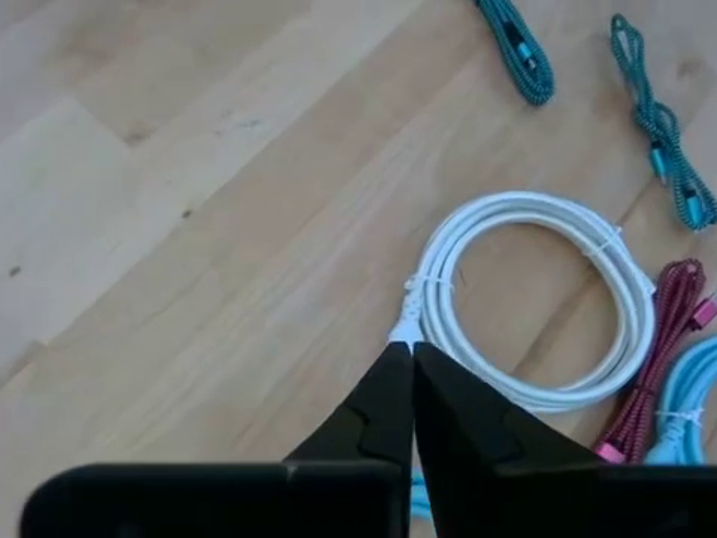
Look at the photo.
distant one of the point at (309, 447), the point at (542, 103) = point at (542, 103)
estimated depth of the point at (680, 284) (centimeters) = 28.9
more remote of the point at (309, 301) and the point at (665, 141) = point at (665, 141)
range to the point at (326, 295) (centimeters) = 25.9
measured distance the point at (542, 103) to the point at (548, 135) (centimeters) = 2.1
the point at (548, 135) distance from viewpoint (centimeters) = 30.9
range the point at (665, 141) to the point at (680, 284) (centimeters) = 9.7
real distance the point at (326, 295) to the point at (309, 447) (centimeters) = 19.7
